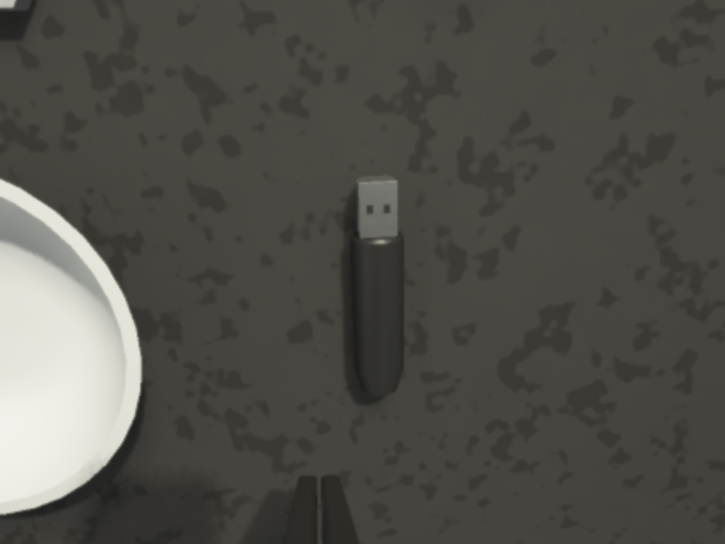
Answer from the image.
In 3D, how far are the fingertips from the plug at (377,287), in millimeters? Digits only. 45
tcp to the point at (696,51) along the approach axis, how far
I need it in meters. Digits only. 0.030
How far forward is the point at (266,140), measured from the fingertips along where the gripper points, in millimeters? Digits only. 30
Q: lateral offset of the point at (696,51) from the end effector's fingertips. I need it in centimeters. right 7.7
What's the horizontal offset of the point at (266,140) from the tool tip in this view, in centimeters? left 1.1
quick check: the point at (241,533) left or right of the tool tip left
